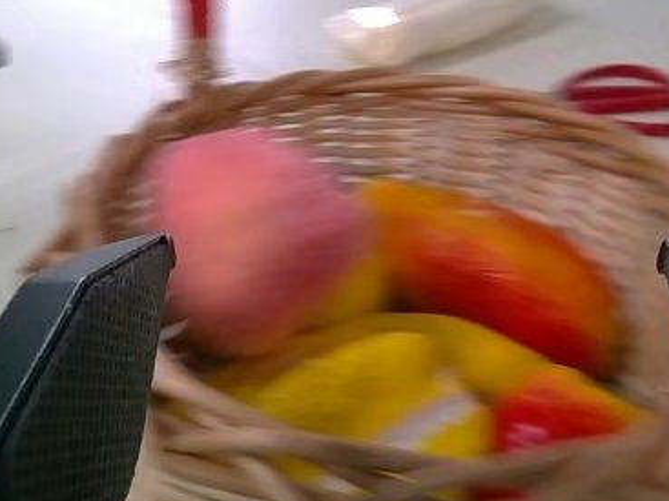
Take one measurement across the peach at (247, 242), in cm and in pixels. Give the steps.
Physical size ≈ 7.0 cm
Endpoints: (154, 162), (318, 303)
Size in pixels = √((318 − 154)² + (303 − 162)²) = 216 px
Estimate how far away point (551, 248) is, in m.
0.27
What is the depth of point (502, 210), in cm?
28.3
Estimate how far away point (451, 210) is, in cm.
28.1
